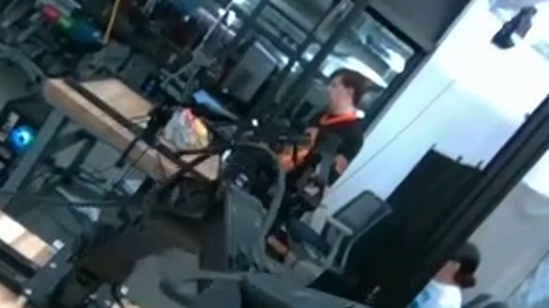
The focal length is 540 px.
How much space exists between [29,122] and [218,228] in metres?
2.450

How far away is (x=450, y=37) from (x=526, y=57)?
0.647m

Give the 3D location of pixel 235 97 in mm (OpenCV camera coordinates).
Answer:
(-291, -396, 3887)

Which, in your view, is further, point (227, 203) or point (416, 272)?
point (416, 272)

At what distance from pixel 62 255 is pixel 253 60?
358.2 centimetres

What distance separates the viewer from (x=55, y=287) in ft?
2.385

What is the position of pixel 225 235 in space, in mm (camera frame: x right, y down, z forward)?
(-41, 67, 437)

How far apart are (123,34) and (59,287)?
4.003m

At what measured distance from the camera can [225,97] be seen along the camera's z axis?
150.76 inches

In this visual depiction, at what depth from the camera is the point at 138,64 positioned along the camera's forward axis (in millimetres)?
4441

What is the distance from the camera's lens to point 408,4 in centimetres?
518.1

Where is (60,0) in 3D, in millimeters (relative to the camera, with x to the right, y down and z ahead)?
(-1648, -1183, 4062)

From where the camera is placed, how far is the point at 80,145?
3.204 metres

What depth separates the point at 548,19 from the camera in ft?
16.279

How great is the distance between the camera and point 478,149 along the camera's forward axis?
16.525 ft

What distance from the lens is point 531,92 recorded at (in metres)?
5.074

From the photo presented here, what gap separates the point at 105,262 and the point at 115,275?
2.4cm

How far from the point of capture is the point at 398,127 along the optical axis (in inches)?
202.52

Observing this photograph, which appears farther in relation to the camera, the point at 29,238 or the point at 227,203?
the point at 29,238

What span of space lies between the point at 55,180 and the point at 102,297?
2.263 metres
